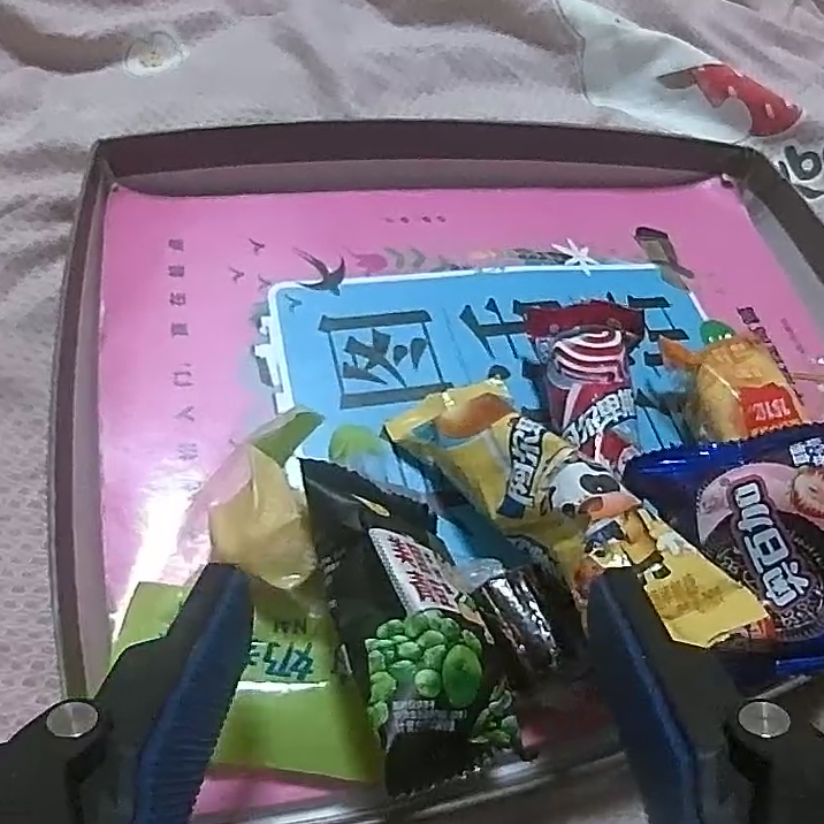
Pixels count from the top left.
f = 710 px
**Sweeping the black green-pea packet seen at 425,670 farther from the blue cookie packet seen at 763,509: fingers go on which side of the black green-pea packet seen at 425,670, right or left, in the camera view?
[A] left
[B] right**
[B]

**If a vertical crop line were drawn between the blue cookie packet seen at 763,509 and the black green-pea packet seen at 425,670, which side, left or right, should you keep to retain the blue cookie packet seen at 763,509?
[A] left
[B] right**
[B]

